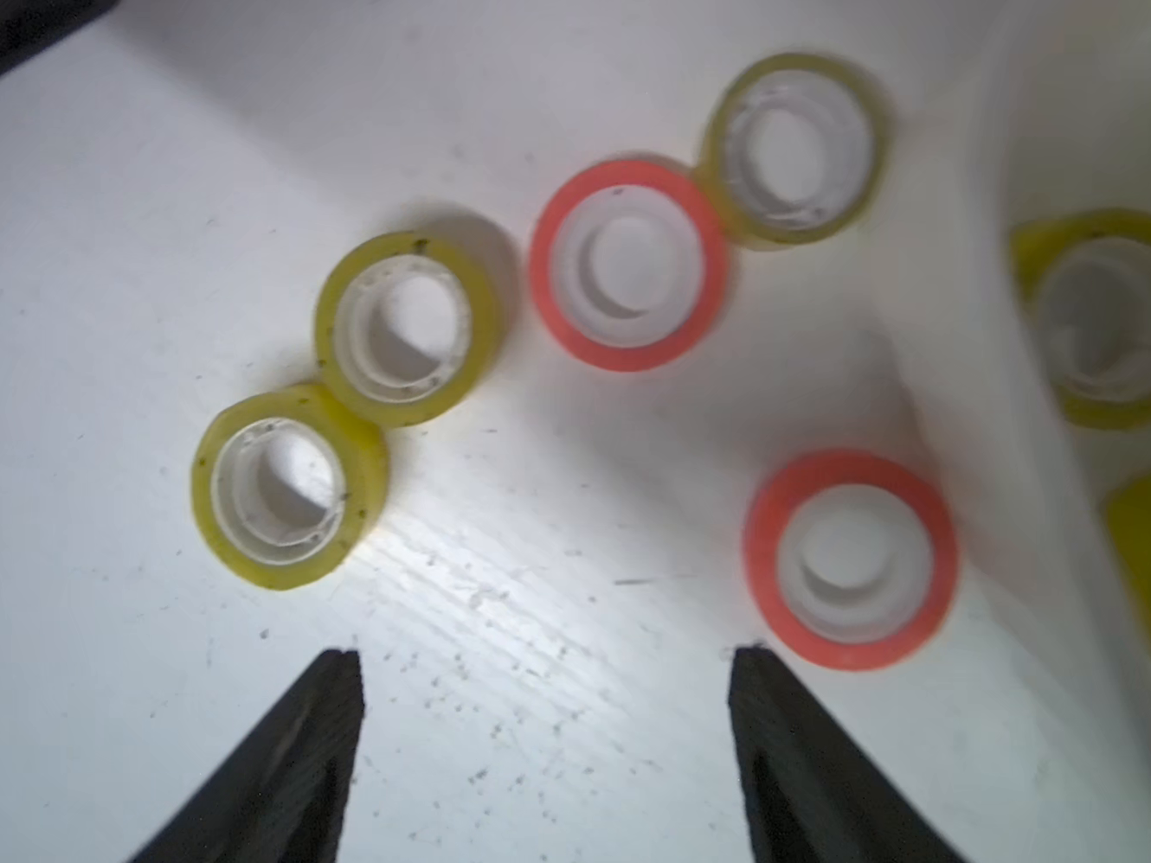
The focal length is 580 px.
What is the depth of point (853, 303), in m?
0.16
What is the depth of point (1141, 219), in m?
0.14
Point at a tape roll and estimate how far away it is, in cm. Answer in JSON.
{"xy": [275, 533], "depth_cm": 15.9}
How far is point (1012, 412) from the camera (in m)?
0.09
